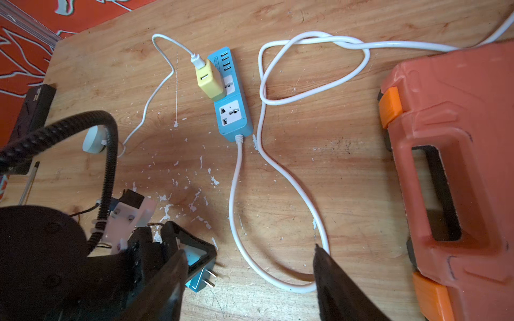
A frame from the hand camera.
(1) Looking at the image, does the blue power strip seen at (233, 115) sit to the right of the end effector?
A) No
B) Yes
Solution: A
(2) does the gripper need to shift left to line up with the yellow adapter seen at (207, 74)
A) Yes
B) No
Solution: A
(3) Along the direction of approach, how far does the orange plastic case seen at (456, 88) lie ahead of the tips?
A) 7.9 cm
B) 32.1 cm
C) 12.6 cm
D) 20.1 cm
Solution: C
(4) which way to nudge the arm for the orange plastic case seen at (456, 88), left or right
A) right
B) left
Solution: A
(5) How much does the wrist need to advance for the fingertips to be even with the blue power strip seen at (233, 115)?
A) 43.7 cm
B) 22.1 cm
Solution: B
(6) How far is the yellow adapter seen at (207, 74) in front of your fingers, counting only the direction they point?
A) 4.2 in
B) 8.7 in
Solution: B
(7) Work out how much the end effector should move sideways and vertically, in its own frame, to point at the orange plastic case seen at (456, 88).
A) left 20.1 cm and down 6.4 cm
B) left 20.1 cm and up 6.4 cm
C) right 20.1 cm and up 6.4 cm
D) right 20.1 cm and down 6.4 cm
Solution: C
